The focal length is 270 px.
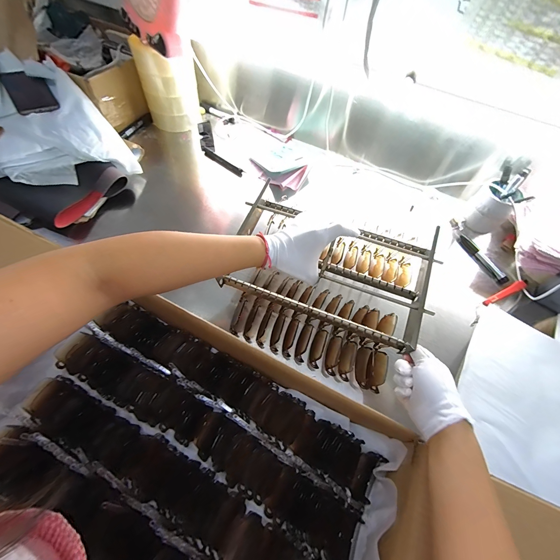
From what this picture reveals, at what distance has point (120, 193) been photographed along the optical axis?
0.612 m

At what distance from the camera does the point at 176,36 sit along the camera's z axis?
0.546 m

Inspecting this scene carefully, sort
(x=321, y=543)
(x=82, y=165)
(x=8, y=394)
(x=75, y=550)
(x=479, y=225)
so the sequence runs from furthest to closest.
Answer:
1. (x=479, y=225)
2. (x=82, y=165)
3. (x=8, y=394)
4. (x=321, y=543)
5. (x=75, y=550)

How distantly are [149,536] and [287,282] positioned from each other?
0.409 m

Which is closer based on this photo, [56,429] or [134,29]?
[56,429]

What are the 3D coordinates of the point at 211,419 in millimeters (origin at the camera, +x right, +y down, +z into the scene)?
(-110, 223, 425)

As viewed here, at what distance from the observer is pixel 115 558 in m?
0.334

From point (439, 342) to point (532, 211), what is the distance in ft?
1.214

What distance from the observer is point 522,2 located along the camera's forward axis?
433 mm

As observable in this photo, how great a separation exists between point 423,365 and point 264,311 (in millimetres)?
260

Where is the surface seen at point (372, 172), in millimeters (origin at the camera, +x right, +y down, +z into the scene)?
(248, -286, 709)

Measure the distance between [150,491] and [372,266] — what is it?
0.502 metres

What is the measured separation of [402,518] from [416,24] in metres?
0.808

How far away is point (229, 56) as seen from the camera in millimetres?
770

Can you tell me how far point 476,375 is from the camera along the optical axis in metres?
0.459

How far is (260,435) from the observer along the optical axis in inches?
15.91

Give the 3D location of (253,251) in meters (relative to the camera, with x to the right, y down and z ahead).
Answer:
(-0.035, -0.037, 0.344)

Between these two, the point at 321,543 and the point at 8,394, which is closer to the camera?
the point at 321,543

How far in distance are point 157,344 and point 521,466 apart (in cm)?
60.4

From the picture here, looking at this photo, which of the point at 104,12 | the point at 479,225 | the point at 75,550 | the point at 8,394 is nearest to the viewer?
the point at 75,550

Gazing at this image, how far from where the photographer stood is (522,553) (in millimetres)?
278

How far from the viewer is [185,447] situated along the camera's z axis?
1.316ft

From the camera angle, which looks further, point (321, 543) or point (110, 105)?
point (110, 105)
